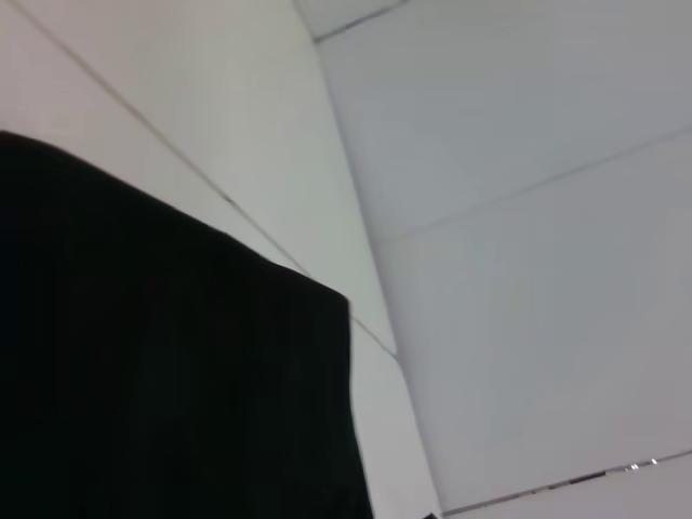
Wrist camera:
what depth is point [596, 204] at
78.8 centimetres
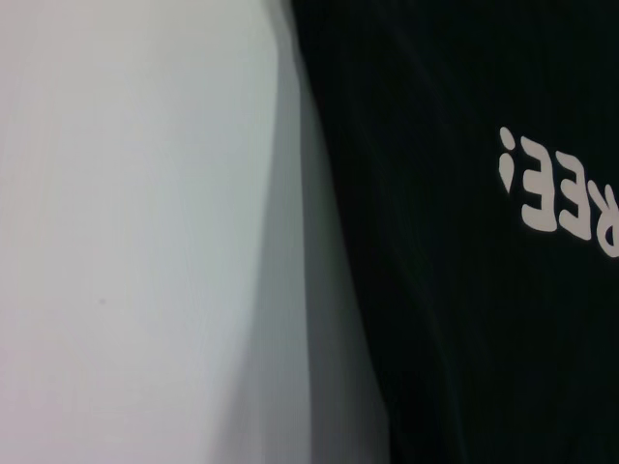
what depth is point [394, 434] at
22.1 centimetres
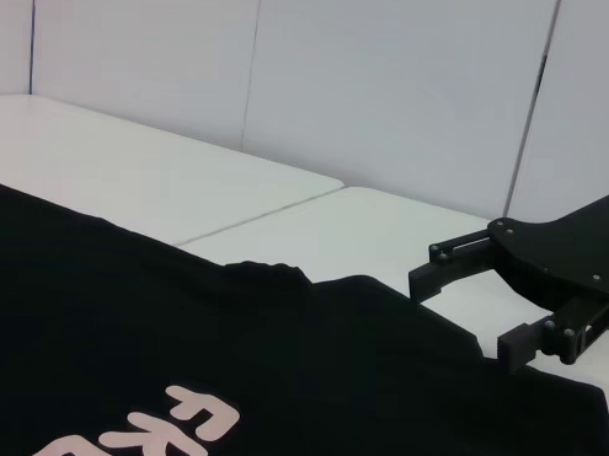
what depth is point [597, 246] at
41.8 centimetres
